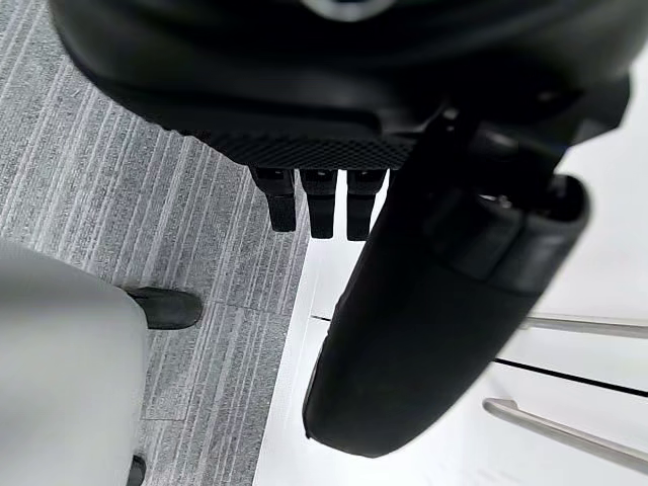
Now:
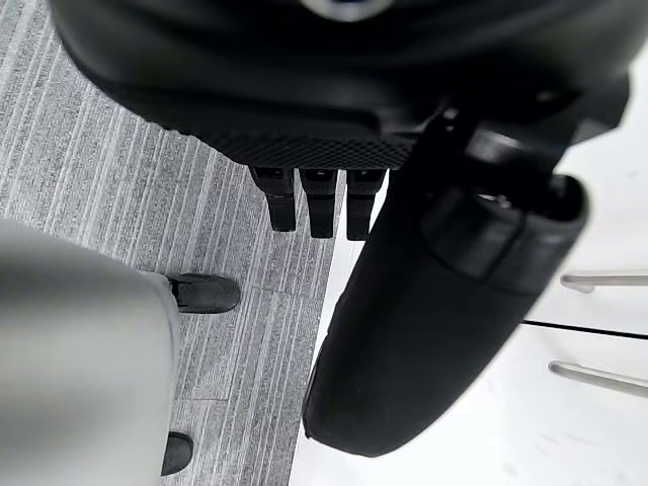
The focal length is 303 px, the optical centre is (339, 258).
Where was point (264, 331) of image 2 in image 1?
[227, 348]
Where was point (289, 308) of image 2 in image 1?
[254, 324]
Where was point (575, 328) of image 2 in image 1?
[511, 366]
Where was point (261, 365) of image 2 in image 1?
[222, 383]
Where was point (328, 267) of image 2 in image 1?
[297, 283]
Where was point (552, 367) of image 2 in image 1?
[485, 404]
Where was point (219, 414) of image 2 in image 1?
[174, 435]
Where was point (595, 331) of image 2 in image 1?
[529, 371]
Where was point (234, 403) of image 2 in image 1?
[191, 424]
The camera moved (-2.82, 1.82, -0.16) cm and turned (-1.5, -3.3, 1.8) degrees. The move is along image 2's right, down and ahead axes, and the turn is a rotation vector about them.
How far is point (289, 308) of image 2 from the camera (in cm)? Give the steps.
Match in image 1: (254, 324)
Lens distortion: small
With the camera's turn undone = (254, 324) rotated by (1.5, 3.3, -1.8) degrees = (275, 317)
Parallax in x = 275 - 289 = -14 px
Pixels from centre = 275 - 339 = -64 px
Depth = (focal length * move right - pixels from centre * move ahead) / parallax = (303 * (-2.82) - (-64) * (-0.16)) / (-14) = (-854.46 - 10.24) / (-14) = -864.7 / (-14) = 61.8 cm
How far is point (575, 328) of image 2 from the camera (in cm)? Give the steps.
Match in image 1: (511, 366)
Lens distortion: small
With the camera's turn undone = (511, 366) rotated by (1.5, 3.3, -1.8) degrees = (537, 355)
Parallax in x = 537 - 575 = -38 px
Pixels from centre = 537 - 339 = 198 px
Depth = (focal length * move right - pixels from centre * move ahead) / parallax = (303 * (-2.82) - 198 * (-0.16)) / (-38) = (-854.46 - (-31.68)) / (-38) = -822.78 / (-38) = 21.7 cm
